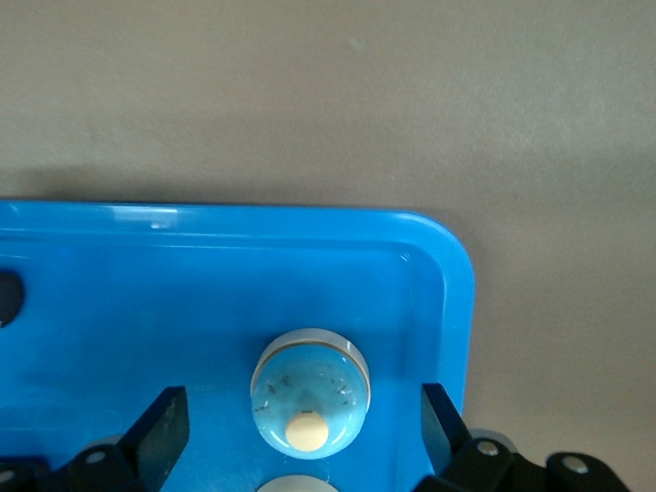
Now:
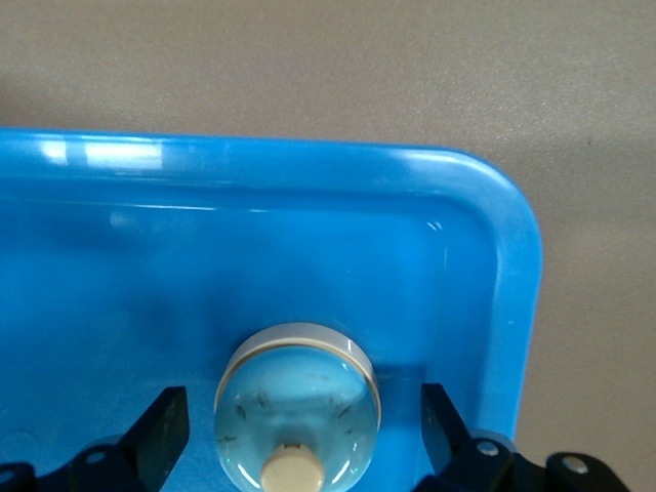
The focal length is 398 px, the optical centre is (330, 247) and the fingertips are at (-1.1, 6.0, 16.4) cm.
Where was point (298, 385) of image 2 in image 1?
[310, 371]
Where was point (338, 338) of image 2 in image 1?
[337, 339]
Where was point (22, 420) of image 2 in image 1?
[105, 401]
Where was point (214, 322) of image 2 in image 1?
[248, 328]
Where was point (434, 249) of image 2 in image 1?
[404, 274]
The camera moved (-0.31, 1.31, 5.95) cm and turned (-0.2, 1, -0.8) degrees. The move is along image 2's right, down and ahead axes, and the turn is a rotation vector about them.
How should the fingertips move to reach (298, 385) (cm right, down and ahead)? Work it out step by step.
Same point in image 1: (310, 371)
Lens distortion: small
Corrected for the turn = (310, 371) rotated by (0.2, -1, 0.8) degrees = (301, 369)
Shift in y = 369 - 385 = -16 px
Pixels from centre = 369 - 247 = 122 px
Depth = (focal length · move down - pixels from centre · move ahead) / shift = (398 · 1.31 - 122 · 5.95) / (-16) = (521.38 - 725.9) / (-16) = -204.52 / (-16) = 12.8 cm
Right of the camera = (x - centre x) · depth / focal length = (298 - 330) · 12.8 / 398 = -1.0 cm
Down from the camera = (y - centre y) · depth / focal length = (385 - 247) · 12.8 / 398 = 4.4 cm
Offset = (right, down, depth) - fingertips = (-1.0, 4.4, 12.8) - (-1.1, 6.0, 16.4) = (0.1, -1.6, -3.6) cm
If I closed now, would that point be between the fingertips? no
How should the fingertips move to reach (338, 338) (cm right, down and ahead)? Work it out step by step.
Same point in image 1: (337, 339)
Lens distortion: small
Corrected for the turn = (337, 339) rotated by (0.2, -1, 0.8) degrees = (329, 338)
Shift in x = 329 - 338 = -9 px, too small to triangulate
Estimated depth ≈ 15.0 cm
Right of the camera = (x - centre x) · depth / focal length = (338 - 330) · 15.0 / 398 = 0.3 cm
Down from the camera = (y - centre y) · depth / focal length = (338 - 247) · 15.0 / 398 = 3.4 cm
Offset = (right, down, depth) - fingertips = (0.3, 3.4, 15.0) - (-1.1, 6.0, 16.4) = (1.4, -2.6, -1.4) cm
If I closed now, would that point be between the fingertips? no
